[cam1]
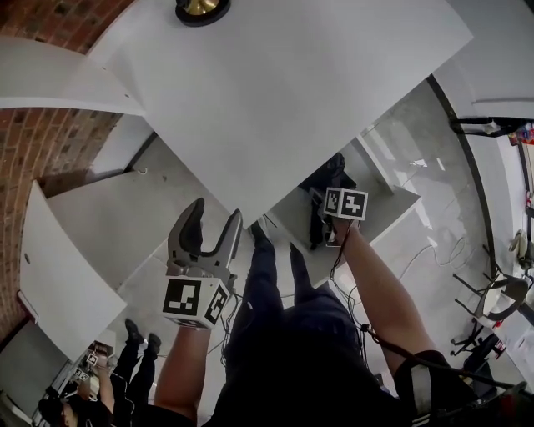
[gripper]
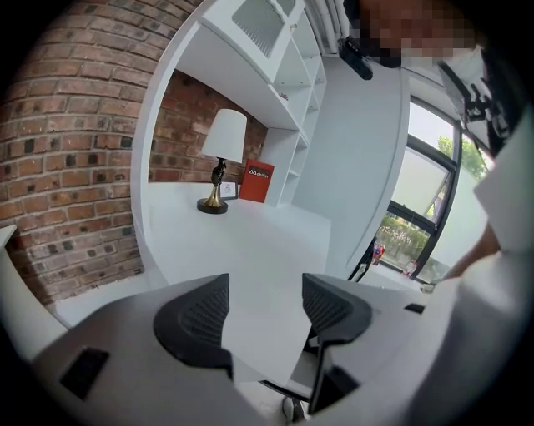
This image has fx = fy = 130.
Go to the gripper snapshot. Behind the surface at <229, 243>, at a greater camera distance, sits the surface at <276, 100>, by 93 millimetres.
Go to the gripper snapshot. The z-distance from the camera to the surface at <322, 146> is 1115 millimetres.
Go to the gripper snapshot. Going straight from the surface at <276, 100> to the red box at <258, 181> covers 462 millimetres.
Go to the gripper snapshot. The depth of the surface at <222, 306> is 81 millimetres.
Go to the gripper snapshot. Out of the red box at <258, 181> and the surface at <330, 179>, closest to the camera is the red box at <258, 181>.
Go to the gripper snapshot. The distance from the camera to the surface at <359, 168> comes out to 1001 millimetres.
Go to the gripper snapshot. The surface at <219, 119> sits 358 millimetres from the camera.
